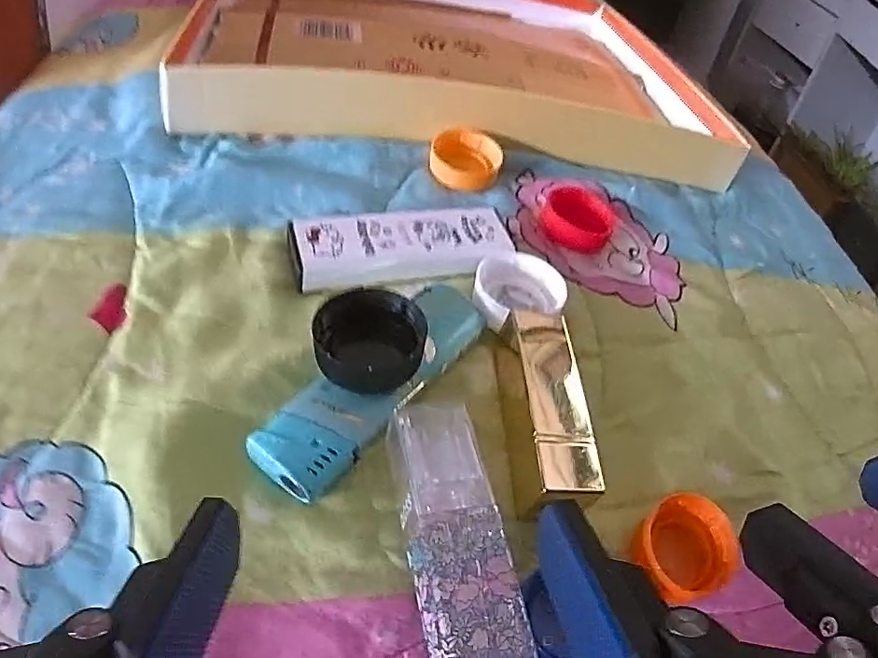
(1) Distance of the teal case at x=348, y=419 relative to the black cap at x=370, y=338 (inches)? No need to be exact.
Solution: 1
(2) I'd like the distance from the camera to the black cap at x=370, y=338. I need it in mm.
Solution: 158
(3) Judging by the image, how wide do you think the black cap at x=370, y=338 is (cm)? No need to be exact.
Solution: 3
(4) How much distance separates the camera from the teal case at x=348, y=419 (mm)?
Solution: 147
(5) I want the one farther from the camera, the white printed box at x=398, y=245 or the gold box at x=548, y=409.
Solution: white printed box
